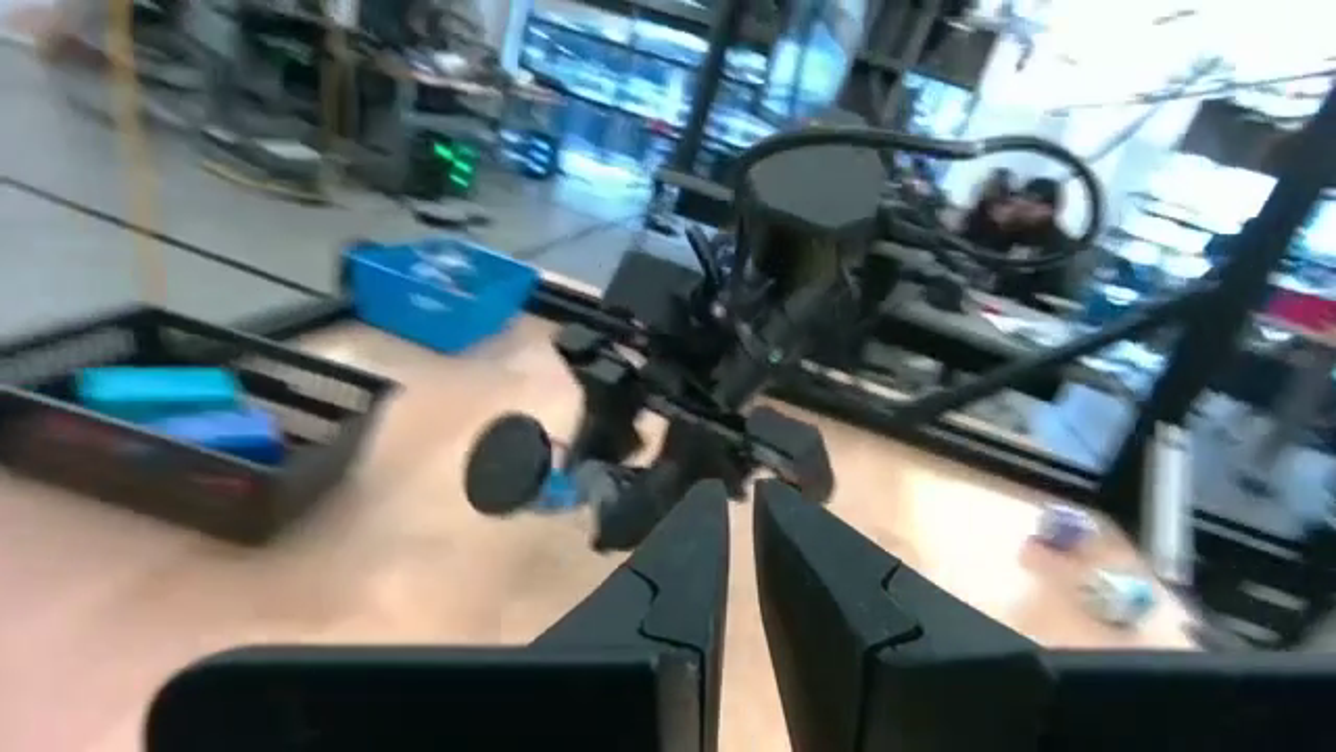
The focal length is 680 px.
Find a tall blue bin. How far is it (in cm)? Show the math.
Position in the image: (443, 316)
Edges: (347, 256), (512, 318)
Apparent size = √((512 - 347)² + (318 - 256)²) = 176 px
Physical size ≈ 14.6 cm
Distance = focal length · physical size / apparent size = 680 · 14.6 / 176 = 56.4 cm
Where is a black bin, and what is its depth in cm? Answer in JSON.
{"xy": [72, 448], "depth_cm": 29.1}
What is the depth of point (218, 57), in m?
3.595
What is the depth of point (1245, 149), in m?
3.038
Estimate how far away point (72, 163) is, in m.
3.081
